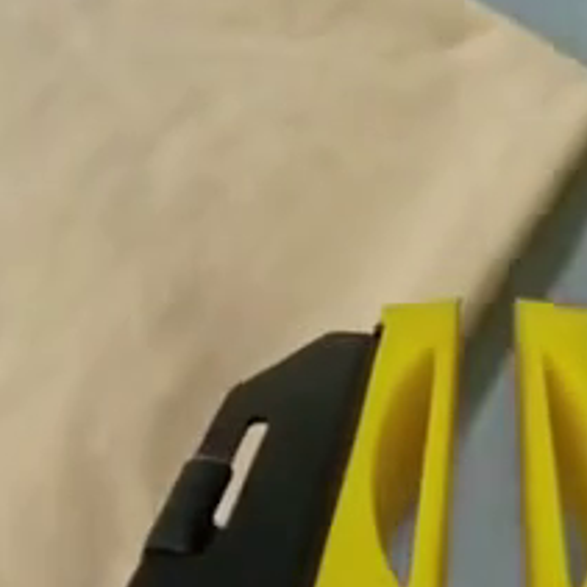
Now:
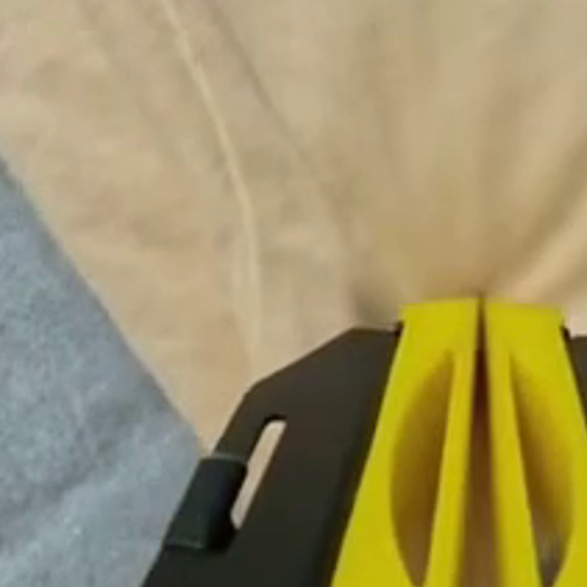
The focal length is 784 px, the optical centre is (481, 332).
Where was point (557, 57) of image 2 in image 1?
[19, 364]
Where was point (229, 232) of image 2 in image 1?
out of view
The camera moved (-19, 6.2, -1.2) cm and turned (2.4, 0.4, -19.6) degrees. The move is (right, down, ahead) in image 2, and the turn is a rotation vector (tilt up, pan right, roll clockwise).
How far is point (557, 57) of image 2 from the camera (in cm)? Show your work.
Same point in image 1: (19, 364)
Lens distortion: too large to triangulate
Depth ≈ 26.5 cm
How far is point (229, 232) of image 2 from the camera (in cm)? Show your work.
Same point in image 1: out of view, so can't triangulate
Depth ≈ 22.0 cm
